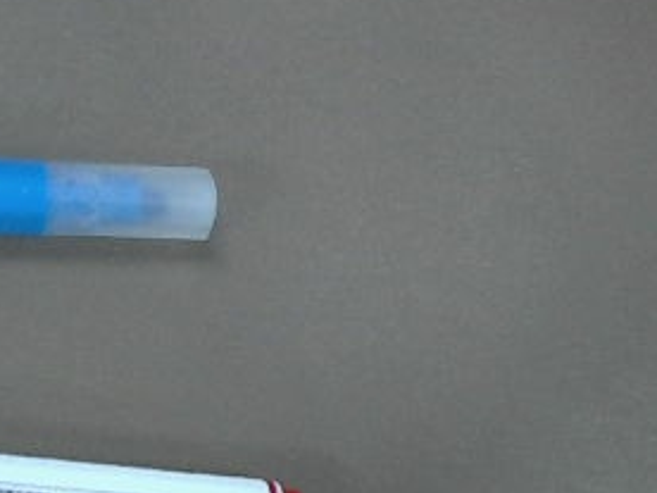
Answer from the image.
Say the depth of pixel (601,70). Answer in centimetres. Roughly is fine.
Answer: I'd say 28 cm.
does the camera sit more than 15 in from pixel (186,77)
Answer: no
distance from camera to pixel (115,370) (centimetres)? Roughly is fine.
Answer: Its depth is about 24 cm.
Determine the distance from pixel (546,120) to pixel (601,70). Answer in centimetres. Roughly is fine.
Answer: Approximately 2 cm.
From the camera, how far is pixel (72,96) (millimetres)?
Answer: 235 mm, roughly.
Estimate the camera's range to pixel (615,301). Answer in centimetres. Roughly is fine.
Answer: It's 28 cm away.
